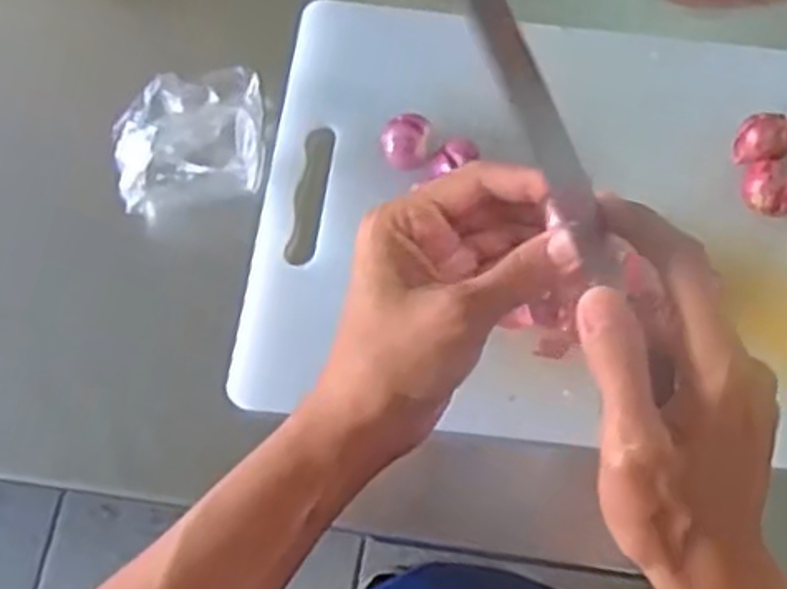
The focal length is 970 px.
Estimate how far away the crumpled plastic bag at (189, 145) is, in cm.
48.4
